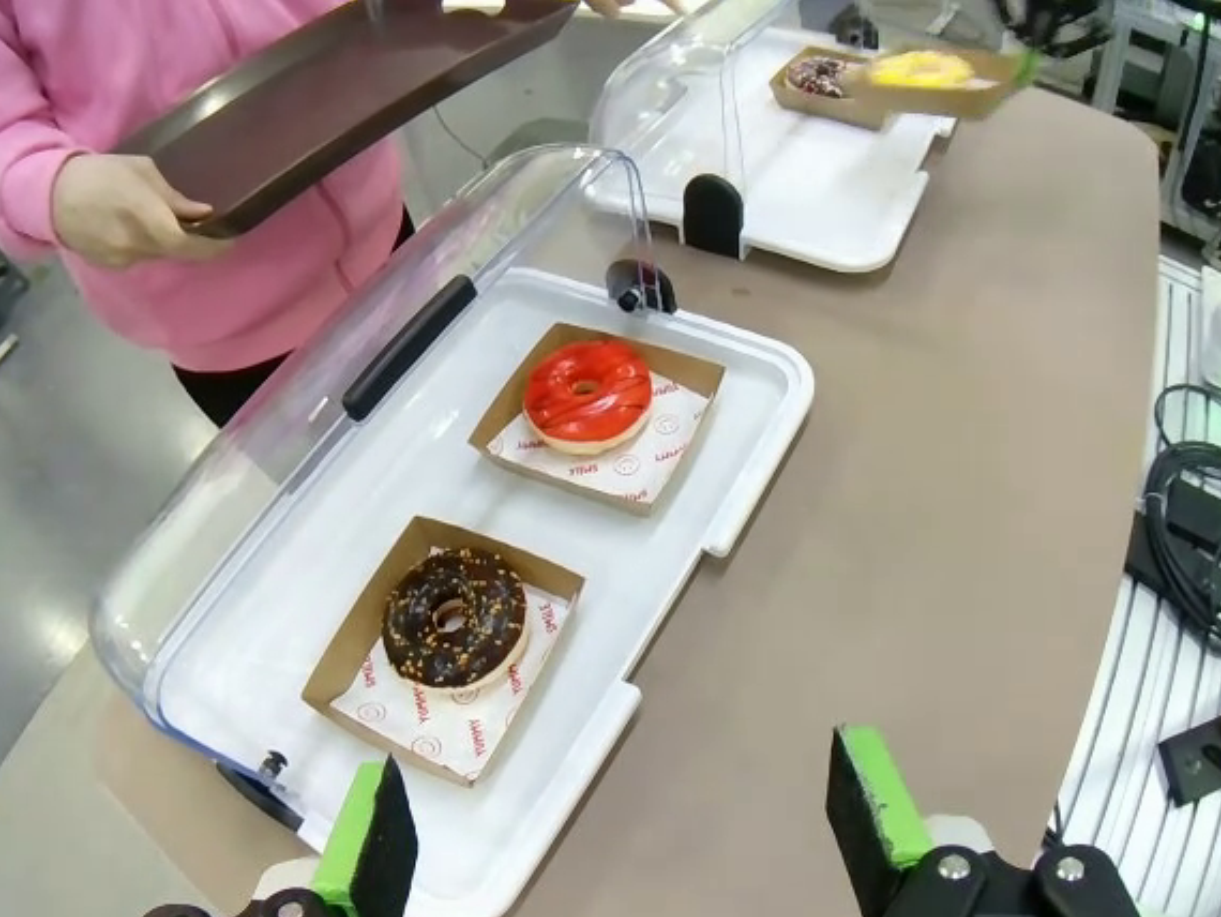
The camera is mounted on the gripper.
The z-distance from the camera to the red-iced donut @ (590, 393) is 537 mm.
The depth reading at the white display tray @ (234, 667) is 496 mm.
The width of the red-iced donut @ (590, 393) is 91 mm.
